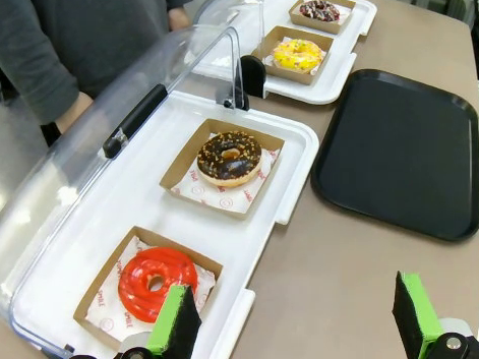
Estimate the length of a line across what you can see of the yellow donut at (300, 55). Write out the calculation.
Actual span ≈ 9.7 cm
Edges: (273, 48), (322, 60)
Span in pixels = √((322 - 273)² + (60 - 48)²) = 50 px
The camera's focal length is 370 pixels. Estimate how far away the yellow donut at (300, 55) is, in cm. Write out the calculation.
Depth = focal length × actual span / span in pixels = 370 × 9.7 / 50 = 71.8 cm
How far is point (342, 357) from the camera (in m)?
0.38
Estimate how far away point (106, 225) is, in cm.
47.0
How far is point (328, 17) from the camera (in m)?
0.78
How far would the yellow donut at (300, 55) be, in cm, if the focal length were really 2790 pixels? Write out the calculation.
Depth = focal length × actual span / span in pixels = 2790 × 9.7 / 50 = 541.3 cm
